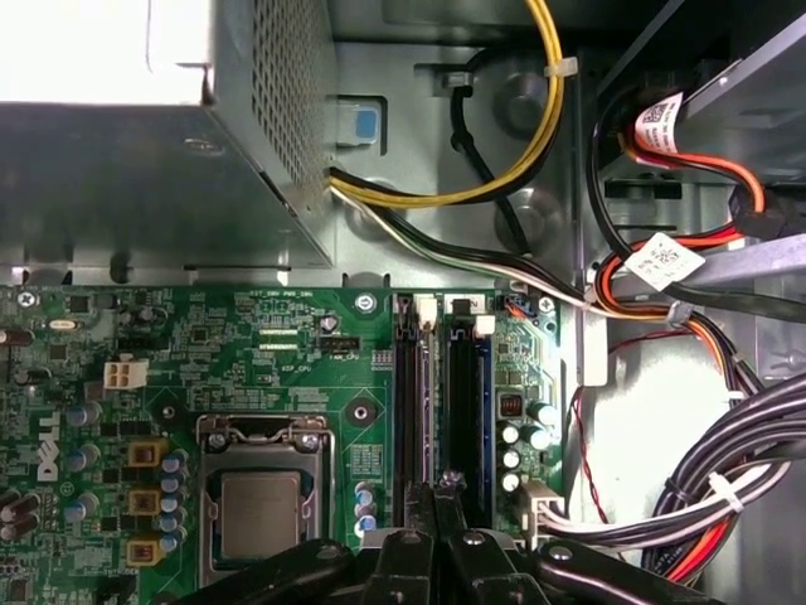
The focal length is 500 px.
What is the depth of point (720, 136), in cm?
16.1
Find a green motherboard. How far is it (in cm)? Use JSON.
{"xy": [192, 431], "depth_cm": 19.4}
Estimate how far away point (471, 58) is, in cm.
21.6
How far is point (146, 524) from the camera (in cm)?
19.1
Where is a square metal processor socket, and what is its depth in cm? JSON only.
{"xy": [258, 507], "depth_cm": 18.9}
